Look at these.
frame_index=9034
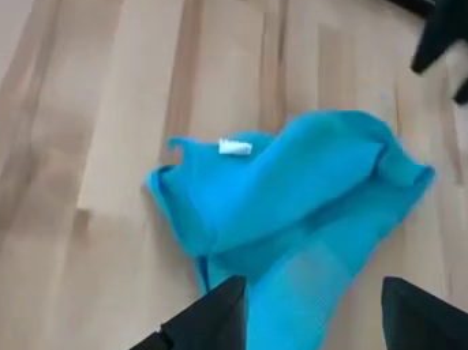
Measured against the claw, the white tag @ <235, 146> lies left.
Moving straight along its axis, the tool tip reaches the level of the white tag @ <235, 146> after 0.213 m.
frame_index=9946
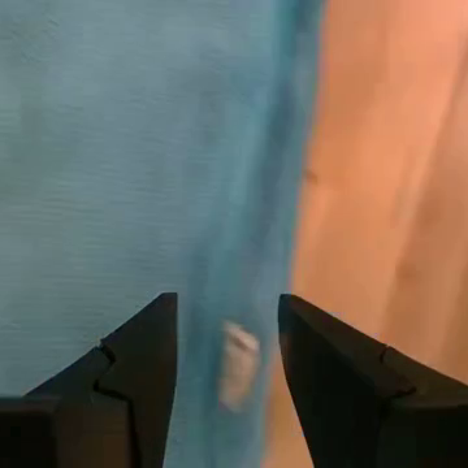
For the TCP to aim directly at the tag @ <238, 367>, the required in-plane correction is 0.006 m right and 0.034 m down.
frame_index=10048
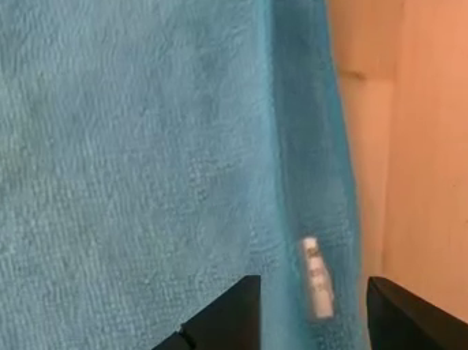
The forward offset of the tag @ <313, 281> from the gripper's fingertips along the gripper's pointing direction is 0.024 m.
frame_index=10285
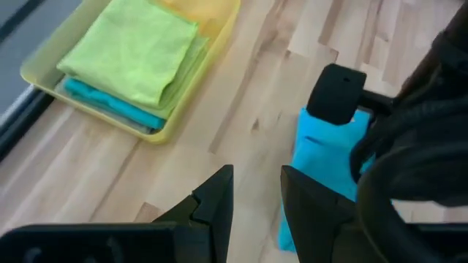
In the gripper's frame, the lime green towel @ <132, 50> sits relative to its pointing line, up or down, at 0.053 m up.
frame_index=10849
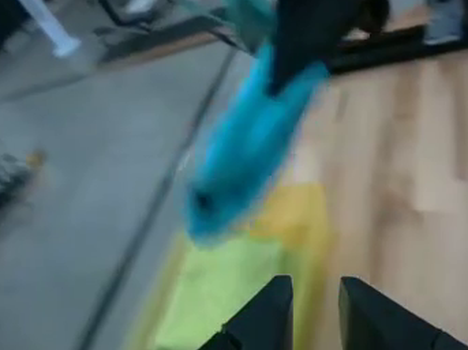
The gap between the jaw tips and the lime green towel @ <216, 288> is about 0.392 m.
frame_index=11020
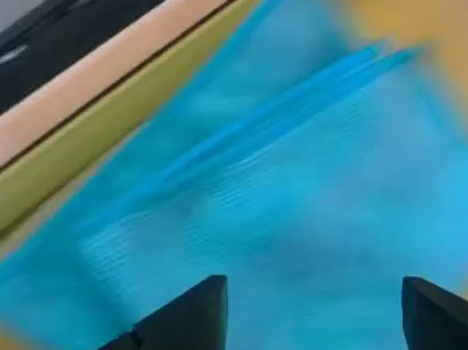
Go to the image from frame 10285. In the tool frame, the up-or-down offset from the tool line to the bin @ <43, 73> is 0.027 m up.
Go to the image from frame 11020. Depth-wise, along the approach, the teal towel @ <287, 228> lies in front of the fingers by 0.078 m.
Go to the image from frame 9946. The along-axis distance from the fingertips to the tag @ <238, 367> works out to 0.023 m.
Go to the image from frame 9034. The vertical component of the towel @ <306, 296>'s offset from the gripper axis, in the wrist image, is 0.082 m down.
